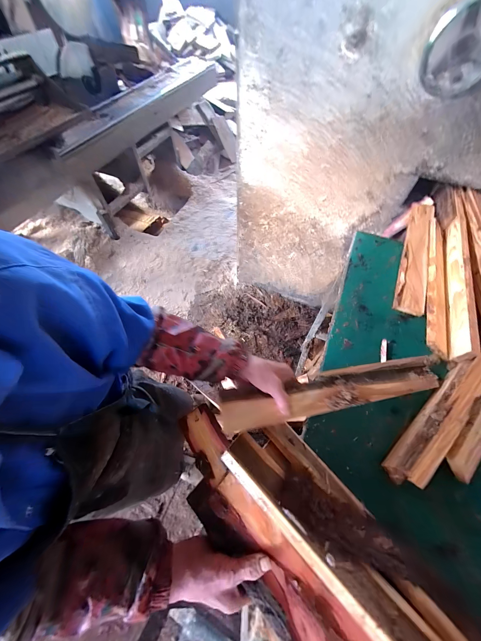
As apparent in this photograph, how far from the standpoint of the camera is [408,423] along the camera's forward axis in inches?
19.27

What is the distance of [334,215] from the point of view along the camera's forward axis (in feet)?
3.32

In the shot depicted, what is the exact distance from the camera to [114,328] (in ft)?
0.80

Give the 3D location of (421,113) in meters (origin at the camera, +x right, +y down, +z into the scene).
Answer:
(0.552, -0.628, 0.683)

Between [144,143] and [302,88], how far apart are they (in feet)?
5.82

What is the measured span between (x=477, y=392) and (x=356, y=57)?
0.92 m

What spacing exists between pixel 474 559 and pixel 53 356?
69.1cm

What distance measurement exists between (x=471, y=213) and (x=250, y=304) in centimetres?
117.3

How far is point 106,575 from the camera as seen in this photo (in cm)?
28.6

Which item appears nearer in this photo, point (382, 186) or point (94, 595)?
point (94, 595)

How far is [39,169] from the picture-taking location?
4.371 feet

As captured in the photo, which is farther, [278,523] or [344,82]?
[344,82]

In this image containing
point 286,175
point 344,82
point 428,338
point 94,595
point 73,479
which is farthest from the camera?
point 286,175

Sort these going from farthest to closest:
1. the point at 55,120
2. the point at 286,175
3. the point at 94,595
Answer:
the point at 55,120 → the point at 286,175 → the point at 94,595

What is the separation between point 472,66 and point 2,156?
1.93 m

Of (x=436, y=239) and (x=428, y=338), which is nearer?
(x=428, y=338)

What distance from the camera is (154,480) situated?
0.65 m

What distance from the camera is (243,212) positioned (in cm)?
117.9

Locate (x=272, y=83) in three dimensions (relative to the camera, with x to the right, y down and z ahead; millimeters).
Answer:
(103, -765, 726)

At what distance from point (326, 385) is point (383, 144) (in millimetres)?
865

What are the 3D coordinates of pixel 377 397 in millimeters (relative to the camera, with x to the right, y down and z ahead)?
(276, 156, 453)

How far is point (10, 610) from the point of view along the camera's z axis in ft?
0.68

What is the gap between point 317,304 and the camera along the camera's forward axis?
5.168 ft
